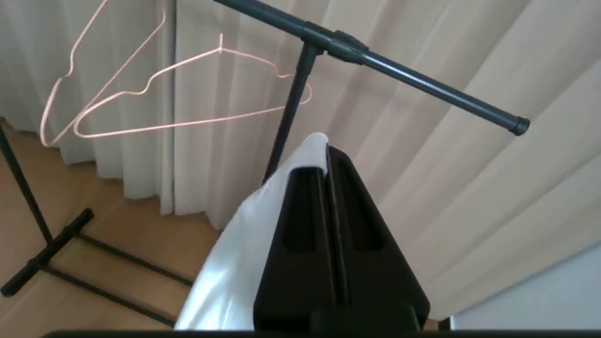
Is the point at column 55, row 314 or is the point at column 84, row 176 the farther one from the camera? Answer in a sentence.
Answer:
Of the point at column 55, row 314 and the point at column 84, row 176, the one sitting further away is the point at column 84, row 176.
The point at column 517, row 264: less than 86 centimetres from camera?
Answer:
Nope.
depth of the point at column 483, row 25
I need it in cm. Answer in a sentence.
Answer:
Seen from the camera, the point at column 483, row 25 lies at a depth of 67.4 centimetres.
